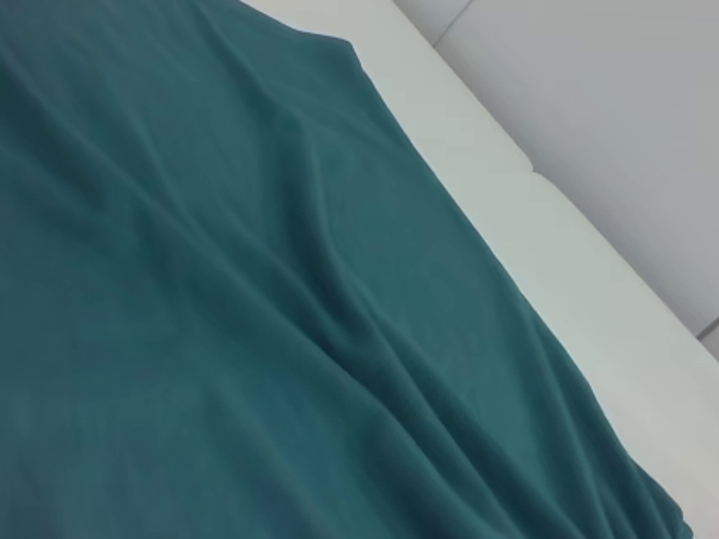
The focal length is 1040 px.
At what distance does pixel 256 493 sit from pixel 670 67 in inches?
27.91

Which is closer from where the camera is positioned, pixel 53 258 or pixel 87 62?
pixel 53 258

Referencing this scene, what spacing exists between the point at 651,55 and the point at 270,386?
665mm

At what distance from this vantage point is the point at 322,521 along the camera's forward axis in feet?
1.092

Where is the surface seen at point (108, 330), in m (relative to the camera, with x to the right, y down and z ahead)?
(-0.081, 0.020, 0.336)

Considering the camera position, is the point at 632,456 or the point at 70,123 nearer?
the point at 70,123

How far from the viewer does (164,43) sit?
0.556m

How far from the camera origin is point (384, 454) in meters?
0.378

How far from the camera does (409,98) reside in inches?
32.41

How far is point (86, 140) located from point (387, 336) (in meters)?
0.150

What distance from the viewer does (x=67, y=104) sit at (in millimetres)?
431

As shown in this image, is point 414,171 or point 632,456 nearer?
point 632,456

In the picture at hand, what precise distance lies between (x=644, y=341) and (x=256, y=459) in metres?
0.493

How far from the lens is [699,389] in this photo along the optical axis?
0.768 metres

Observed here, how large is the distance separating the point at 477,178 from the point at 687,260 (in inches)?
9.69

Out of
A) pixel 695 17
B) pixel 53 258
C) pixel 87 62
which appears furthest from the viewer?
pixel 695 17

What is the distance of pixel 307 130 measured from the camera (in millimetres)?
582

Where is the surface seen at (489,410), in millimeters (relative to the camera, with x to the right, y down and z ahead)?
(60, 64, 474)

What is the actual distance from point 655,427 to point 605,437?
0.115 meters

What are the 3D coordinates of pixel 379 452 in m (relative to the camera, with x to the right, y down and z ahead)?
(0.007, 0.067, 0.378)

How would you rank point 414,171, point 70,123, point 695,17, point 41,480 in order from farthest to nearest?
point 695,17 → point 414,171 → point 70,123 → point 41,480

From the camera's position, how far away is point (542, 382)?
54.1cm

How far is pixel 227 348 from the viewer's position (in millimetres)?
372
